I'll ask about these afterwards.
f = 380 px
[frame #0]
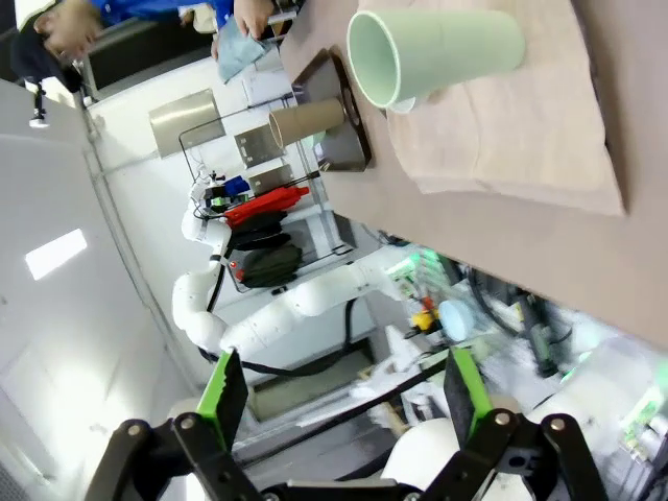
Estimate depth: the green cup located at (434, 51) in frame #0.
About 0.8 ft from the camera.
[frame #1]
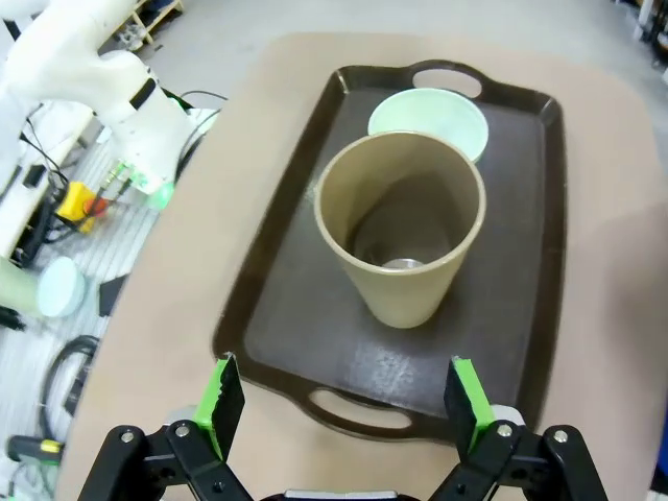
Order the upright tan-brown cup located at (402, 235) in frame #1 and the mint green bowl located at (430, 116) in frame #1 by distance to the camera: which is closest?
Looks like the upright tan-brown cup.
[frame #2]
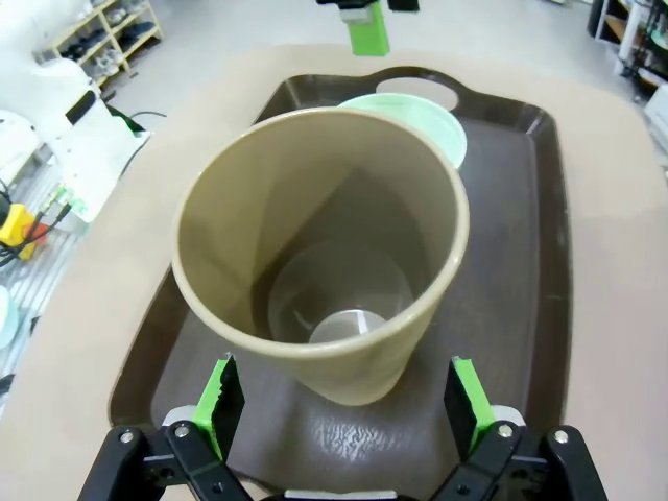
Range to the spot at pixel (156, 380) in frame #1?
I'd say 1.1 ft.
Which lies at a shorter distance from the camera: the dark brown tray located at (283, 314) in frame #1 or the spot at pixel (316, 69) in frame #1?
The dark brown tray located at (283, 314) in frame #1 is closer to the camera.
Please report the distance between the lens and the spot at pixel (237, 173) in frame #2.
That's 0.4 ft.
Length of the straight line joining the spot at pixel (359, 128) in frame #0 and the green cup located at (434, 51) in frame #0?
The distance is about 1.7 ft.
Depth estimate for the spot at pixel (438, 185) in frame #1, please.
0.8 ft from the camera.
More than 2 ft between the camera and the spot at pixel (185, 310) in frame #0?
yes
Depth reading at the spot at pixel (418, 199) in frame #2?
About 0.4 ft.
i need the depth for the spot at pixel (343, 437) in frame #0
Depth: 12.4 ft.
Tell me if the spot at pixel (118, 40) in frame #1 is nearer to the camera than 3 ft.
no
